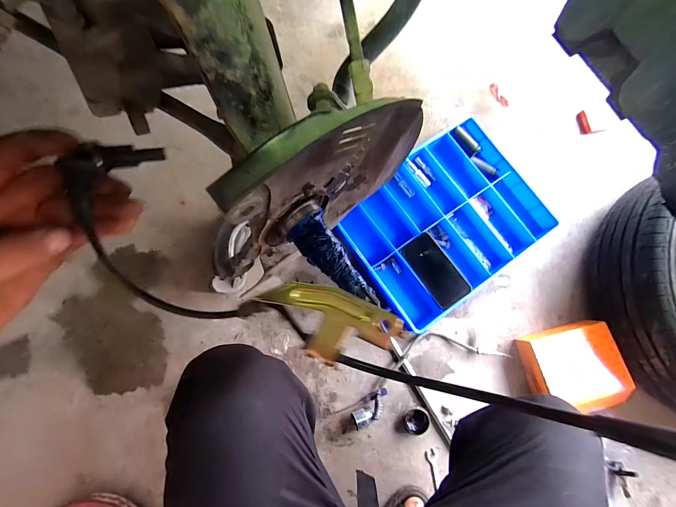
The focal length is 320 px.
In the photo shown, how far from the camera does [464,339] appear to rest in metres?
0.741

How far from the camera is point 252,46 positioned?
17.4cm

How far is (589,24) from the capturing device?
34.7cm

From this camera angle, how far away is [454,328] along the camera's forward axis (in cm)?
74.7

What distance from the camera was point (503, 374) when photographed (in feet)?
2.403

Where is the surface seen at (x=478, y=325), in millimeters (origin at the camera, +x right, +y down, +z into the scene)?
(332, 169, 750)

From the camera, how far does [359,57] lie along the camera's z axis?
34.0cm

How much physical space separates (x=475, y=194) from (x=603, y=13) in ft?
1.571

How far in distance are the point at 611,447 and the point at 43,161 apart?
1.122m

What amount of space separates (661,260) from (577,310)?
0.198 m

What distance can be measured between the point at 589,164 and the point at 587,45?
0.647 metres

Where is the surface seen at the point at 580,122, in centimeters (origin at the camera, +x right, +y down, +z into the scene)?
(65.9, -35.5, 86.2)

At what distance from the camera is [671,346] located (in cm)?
60.5

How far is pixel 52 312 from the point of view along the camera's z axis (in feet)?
2.321

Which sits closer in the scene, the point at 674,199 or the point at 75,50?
the point at 75,50

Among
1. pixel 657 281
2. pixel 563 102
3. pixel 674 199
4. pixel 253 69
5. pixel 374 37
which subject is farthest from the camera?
pixel 563 102

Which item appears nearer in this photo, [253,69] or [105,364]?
[253,69]

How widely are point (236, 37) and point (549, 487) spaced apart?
0.529 meters

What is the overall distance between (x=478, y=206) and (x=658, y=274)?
1.173 ft

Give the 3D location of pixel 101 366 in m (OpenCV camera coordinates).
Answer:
(-0.519, 0.247, 0.694)

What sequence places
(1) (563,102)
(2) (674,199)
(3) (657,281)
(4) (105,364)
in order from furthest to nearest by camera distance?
(1) (563,102) > (4) (105,364) > (3) (657,281) > (2) (674,199)

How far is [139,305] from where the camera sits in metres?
0.725

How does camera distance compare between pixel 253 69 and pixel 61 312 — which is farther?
pixel 61 312
